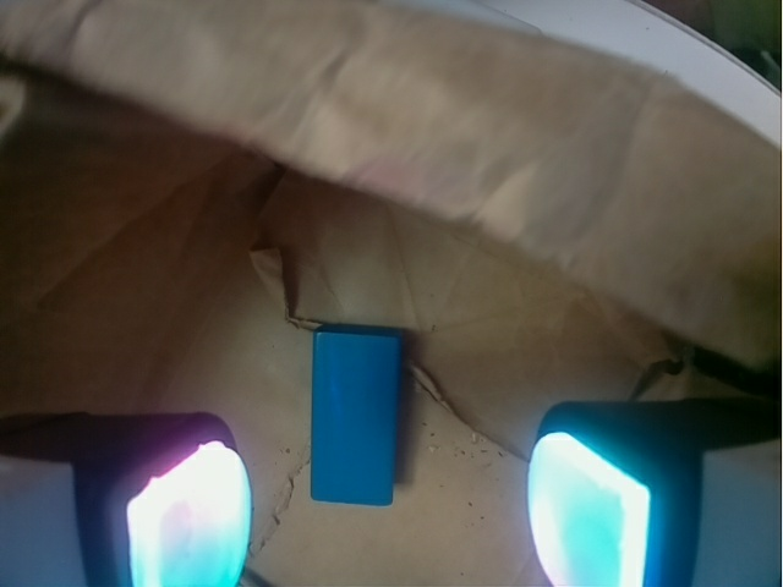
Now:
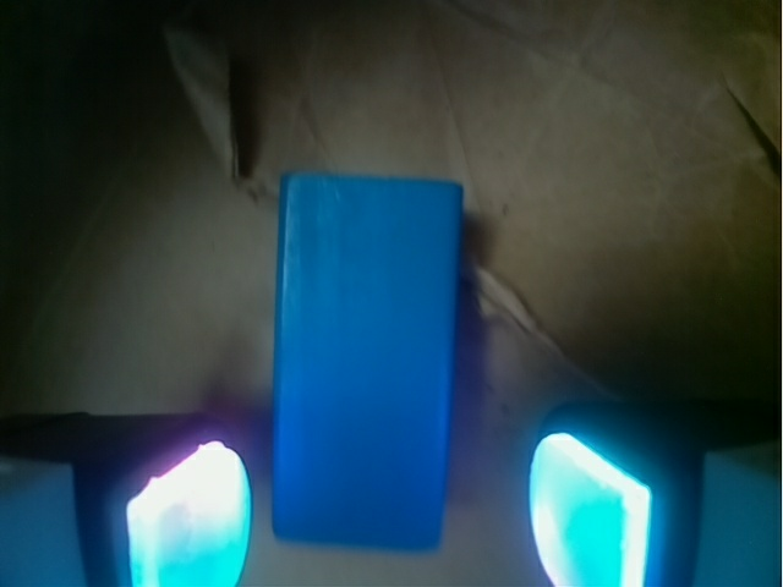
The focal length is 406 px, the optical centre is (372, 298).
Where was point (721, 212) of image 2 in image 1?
[553, 332]
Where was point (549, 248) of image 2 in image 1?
[457, 352]
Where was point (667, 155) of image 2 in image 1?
[523, 299]
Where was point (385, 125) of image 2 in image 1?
[367, 280]
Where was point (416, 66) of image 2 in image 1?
[384, 245]
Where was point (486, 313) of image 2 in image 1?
[417, 389]
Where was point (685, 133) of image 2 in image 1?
[535, 285]
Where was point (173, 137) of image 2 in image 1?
[247, 285]
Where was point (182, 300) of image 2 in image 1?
[258, 378]
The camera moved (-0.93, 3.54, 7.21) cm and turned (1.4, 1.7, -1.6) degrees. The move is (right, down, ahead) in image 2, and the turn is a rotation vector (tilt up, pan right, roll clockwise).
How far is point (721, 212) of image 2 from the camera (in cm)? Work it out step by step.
Match in image 1: (553, 332)
Lens distortion: too large to triangulate
Estimated depth ≈ 7.6 cm
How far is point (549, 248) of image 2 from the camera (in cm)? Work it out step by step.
Match in image 1: (457, 352)
Lens distortion: small
With the camera's turn undone = (457, 352) rotated by (-1.4, -1.7, 1.6) degrees = (443, 364)
Parallax in y = 364 − 248 = 116 px
Pixels from centre = 364 − 298 = 66 px
Depth = (focal length × move down − pixels from centre × move ahead) / parallax = (406 × 3.54 − 66 × 7.21) / 116 = (1437.24 − 475.86) / 116 = 961.38 / 116 = 8.3 cm
